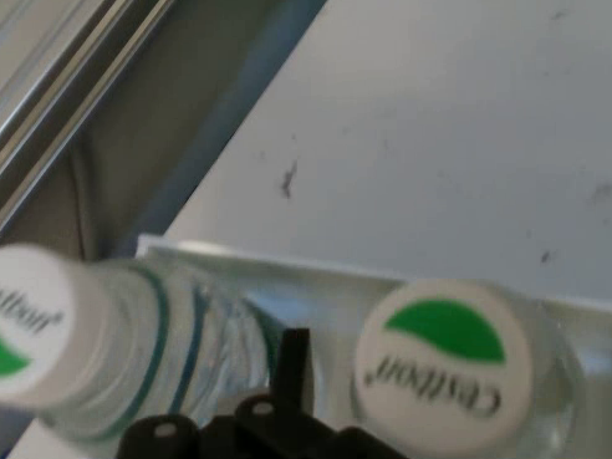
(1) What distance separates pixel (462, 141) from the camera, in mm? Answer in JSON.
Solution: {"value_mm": 346}
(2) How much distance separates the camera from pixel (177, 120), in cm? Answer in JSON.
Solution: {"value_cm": 68.9}
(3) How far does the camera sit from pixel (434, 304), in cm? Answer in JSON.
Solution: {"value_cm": 14.2}
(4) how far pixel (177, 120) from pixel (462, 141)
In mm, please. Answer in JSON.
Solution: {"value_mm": 396}
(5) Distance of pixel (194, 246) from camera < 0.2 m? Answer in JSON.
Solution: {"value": false}
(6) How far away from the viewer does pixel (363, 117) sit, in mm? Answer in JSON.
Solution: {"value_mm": 363}
